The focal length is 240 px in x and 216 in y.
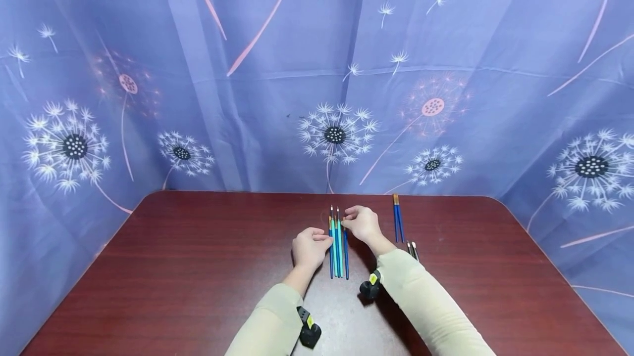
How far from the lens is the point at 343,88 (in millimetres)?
441

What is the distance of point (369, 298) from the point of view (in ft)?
1.41

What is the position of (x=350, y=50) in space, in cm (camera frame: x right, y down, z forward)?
(6.1, -23.4, 39.0)

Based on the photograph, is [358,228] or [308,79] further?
[358,228]

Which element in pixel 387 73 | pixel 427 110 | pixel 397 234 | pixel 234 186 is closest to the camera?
pixel 387 73

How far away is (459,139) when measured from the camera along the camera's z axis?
54.3cm

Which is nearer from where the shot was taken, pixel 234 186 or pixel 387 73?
pixel 387 73

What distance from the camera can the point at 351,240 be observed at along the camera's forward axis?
0.55m

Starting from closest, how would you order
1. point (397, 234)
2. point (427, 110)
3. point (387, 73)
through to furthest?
point (387, 73) < point (427, 110) < point (397, 234)

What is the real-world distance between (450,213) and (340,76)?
486mm

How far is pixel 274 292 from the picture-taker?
381 millimetres

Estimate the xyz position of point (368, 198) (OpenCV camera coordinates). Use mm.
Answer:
(158, 68, 684)

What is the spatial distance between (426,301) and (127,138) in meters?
0.70

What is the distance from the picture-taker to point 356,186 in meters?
0.66

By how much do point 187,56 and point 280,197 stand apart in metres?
0.41

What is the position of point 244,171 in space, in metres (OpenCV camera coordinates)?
(-0.181, -0.020, 0.614)

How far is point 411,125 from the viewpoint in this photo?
0.52 m

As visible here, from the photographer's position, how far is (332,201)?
0.65 meters

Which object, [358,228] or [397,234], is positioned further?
[397,234]

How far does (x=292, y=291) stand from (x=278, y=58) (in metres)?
0.44

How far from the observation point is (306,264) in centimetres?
44.2

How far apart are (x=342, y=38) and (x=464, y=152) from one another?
0.42 metres

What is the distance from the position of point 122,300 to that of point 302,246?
1.136 ft
